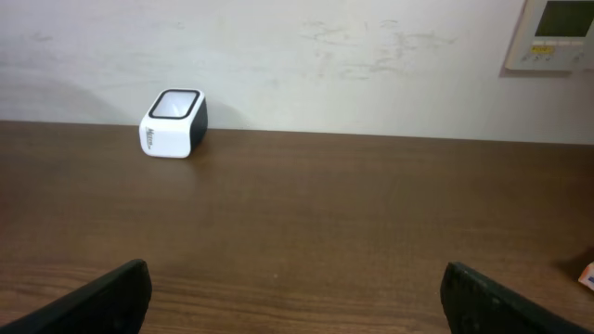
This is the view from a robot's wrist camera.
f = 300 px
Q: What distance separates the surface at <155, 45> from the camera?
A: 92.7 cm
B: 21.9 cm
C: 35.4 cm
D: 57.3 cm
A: D
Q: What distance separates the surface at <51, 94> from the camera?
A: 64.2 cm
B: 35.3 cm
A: A
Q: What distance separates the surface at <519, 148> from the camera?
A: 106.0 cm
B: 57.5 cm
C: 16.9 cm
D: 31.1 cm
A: B
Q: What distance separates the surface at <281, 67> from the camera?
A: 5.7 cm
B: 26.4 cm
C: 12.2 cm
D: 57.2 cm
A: D
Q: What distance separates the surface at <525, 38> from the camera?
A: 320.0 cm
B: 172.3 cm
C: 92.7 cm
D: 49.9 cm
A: D
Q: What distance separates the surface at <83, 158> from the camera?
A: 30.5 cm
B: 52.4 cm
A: B
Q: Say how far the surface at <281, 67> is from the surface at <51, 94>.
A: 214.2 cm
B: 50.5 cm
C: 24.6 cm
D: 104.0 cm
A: B
